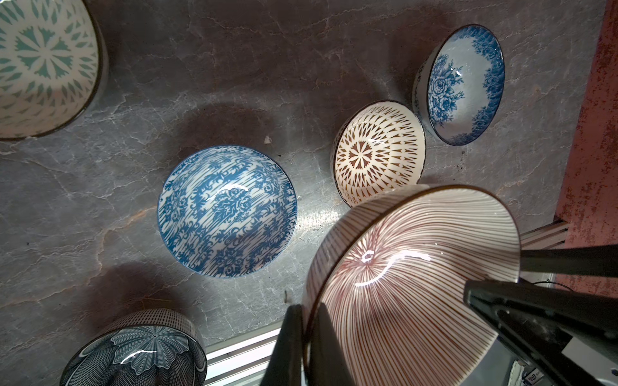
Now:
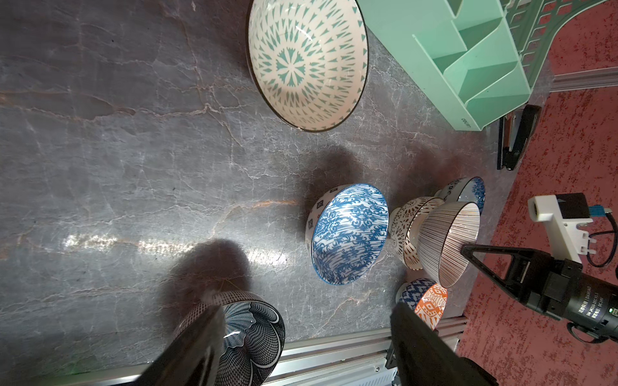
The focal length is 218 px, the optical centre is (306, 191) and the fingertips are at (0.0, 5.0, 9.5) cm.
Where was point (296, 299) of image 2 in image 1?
[247, 288]
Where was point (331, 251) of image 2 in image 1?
[250, 232]
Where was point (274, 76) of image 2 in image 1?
[31, 77]
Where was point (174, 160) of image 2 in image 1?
[7, 220]
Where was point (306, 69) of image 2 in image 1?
[68, 42]
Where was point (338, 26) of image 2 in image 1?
out of view
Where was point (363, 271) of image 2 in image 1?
[282, 247]
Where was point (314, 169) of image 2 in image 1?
[180, 151]
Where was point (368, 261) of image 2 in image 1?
[287, 232]
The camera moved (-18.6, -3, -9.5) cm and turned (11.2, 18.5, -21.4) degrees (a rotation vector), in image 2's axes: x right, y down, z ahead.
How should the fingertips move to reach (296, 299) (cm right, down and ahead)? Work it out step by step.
In image 1: (247, 288)
Lens distortion: small
With the camera's turn undone = (247, 288) rotated by (-11.2, -18.5, 21.4) degrees = (94, 316)
Shift in x = 94 - 296 = -202 px
Pixels from centre = 94 - 306 = -212 px
Depth = (focal length · move right - pixels from centre · move ahead) / shift = (218 · (-18.6) - (-212) · (-9.5)) / (-202) = (-4054.8 - 2014) / (-202) = -6068.8 / (-202) = 30.0 cm
Right of the camera ≈ -1.4 cm
Down from the camera ≈ 14.0 cm
From the fingertips = (right, down, depth) - fingertips = (-1.4, 14.0, 30.0) - (0.0, 5.0, 9.5) = (-1.4, 9.0, 20.5) cm
Would closing now pinch that exact spot? no
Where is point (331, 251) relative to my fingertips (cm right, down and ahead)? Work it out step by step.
In image 1: (250, 232)
Lens distortion: small
With the camera's turn undone = (250, 232) rotated by (-11.2, -18.5, 21.4) degrees = (137, 245)
Shift in x = 137 - 331 = -194 px
Pixels from centre = 137 - 306 = -169 px
Depth = (focal length · move right - pixels from centre · move ahead) / shift = (218 · (-18.6) - (-169) · (-9.5)) / (-194) = (-4054.8 - 1605.5) / (-194) = -5660.3 / (-194) = 29.2 cm
Right of the camera ≈ 3.3 cm
Down from the camera ≈ 7.6 cm
From the fingertips = (right, down, depth) - fingertips = (3.3, 7.6, 29.2) - (0.0, 5.0, 9.5) = (3.3, 2.6, 19.7) cm
Would closing now pinch that exact spot? no
